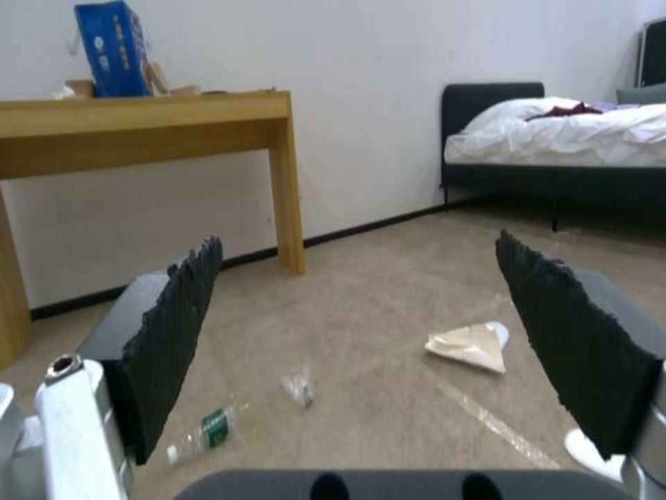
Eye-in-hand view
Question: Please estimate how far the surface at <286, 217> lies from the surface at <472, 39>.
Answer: 2.2 m

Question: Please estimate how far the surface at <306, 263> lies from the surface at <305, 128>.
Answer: 0.7 m

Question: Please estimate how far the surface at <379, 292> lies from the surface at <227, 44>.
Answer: 1.4 m

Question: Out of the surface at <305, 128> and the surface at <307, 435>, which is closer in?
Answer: The surface at <307, 435>

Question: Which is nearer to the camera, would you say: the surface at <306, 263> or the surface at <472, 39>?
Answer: The surface at <306, 263>

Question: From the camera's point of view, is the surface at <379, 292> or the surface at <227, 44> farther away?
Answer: The surface at <227, 44>

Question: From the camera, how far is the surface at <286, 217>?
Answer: 2.0 m

